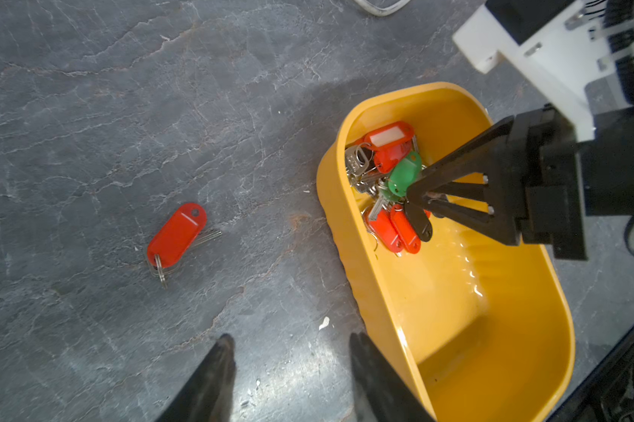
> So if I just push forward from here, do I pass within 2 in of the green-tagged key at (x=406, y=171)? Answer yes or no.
no
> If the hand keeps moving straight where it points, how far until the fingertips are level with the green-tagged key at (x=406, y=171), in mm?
164 mm
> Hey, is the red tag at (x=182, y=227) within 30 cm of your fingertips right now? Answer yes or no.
yes
